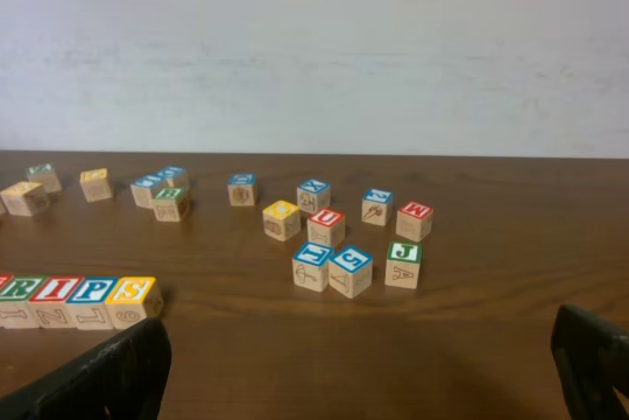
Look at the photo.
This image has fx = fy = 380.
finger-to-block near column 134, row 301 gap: 10.4 in
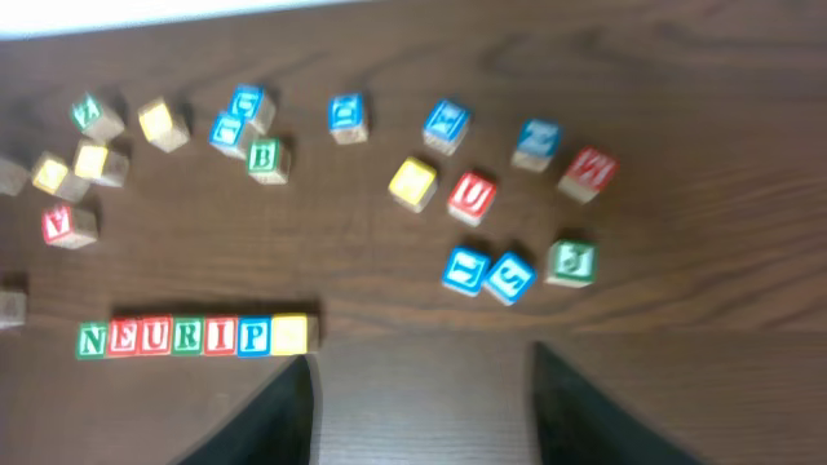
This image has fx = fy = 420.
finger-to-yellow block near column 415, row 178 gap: 10.9 in
